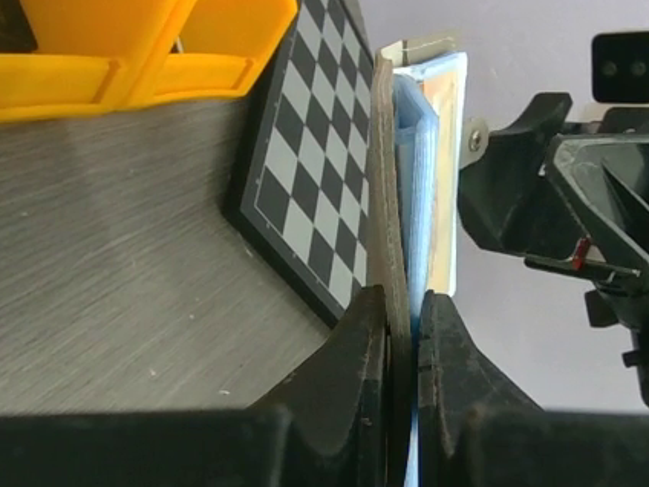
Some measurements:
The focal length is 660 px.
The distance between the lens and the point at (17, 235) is 291 mm.
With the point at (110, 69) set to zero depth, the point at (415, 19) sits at 461 mm.
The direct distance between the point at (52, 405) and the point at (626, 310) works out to 307 mm.
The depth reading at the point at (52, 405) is 292 mm.
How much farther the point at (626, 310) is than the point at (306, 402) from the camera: 294 mm.
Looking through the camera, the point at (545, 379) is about 850 mm away.
